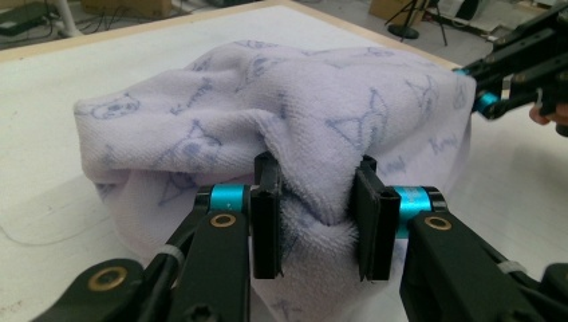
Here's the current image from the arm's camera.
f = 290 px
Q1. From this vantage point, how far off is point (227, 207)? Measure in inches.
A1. 3.2 in

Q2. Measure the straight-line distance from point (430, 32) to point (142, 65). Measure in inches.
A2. 115.2 in

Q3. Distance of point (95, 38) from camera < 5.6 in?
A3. no

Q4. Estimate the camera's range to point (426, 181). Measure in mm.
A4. 146 mm

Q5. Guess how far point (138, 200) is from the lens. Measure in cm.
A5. 12.0 cm

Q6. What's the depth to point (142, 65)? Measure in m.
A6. 0.307 m

